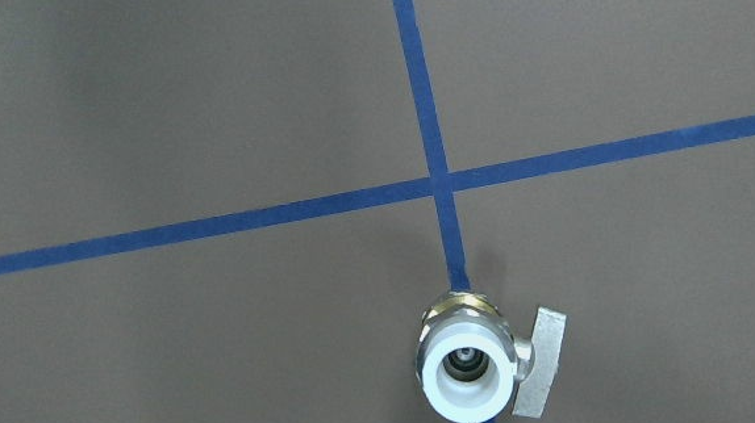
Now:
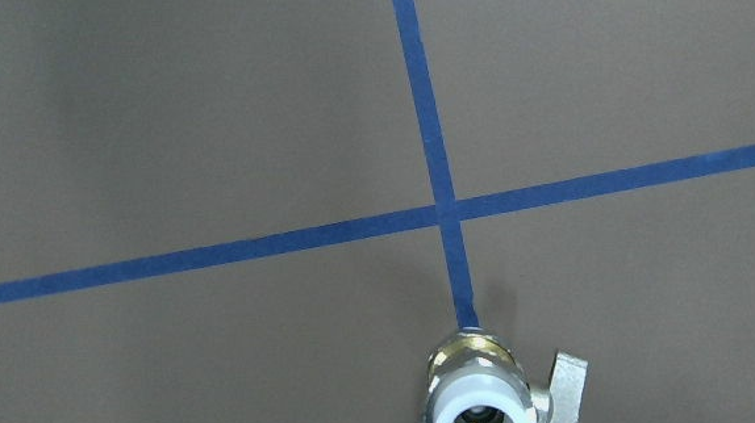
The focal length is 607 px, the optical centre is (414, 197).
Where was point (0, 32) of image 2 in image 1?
[29, 18]
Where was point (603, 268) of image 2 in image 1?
[585, 235]
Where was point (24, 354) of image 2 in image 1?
[50, 316]
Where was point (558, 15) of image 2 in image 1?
[544, 0]
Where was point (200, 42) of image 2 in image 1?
[213, 27]
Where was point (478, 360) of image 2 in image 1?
[465, 311]
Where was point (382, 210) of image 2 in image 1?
[380, 182]
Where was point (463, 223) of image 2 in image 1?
[456, 194]
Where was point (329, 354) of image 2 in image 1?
[331, 315]
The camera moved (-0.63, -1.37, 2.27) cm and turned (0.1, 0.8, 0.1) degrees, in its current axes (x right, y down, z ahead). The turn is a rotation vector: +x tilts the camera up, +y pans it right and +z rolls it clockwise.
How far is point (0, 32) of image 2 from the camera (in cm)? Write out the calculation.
Same point in image 1: (29, 18)
Lens distortion: small
Corrected for the turn = (29, 18) rotated by (-0.1, -0.8, -0.1) degrees = (17, 18)
Shift in x = 17 - 0 = 17 px
Pixels from centre = 17 - 414 = -397 px
Depth = (focal length * move right - pixels from centre * move ahead) / shift = (607 * (-0.63) - (-397) * 2.27) / 17 = (-382.41 - (-901.19)) / 17 = 518.78 / 17 = 30.5 cm
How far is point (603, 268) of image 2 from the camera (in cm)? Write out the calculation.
Same point in image 1: (585, 235)
Lens distortion: small
Corrected for the turn = (585, 235) rotated by (-0.1, -0.8, -0.1) degrees = (576, 236)
Shift in y = 236 - 268 = -32 px
Pixels from centre = 236 - 197 = 39 px
Depth = (focal length * move down - pixels from centre * move ahead) / shift = (607 * (-1.37) - 39 * 2.27) / (-32) = (-831.59 - 88.53) / (-32) = -920.12 / (-32) = 28.8 cm
